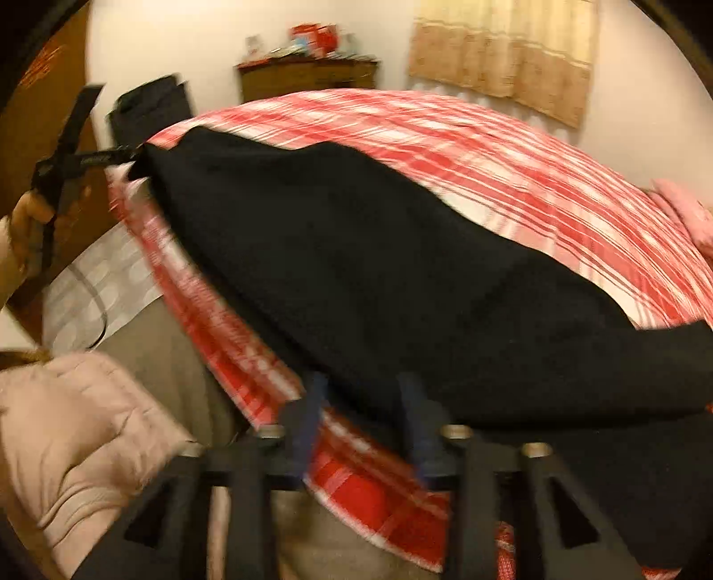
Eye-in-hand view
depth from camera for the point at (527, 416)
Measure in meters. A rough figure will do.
The point at (527, 416) sits about 0.11 m away.
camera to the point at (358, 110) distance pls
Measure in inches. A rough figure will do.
That's 19 in.
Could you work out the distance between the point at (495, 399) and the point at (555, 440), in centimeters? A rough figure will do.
Just about 4 cm.
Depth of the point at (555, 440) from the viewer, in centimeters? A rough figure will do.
10 cm, roughly.
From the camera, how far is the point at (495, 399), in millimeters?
About 112 mm from the camera.
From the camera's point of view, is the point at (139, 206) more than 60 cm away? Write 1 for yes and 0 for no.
0
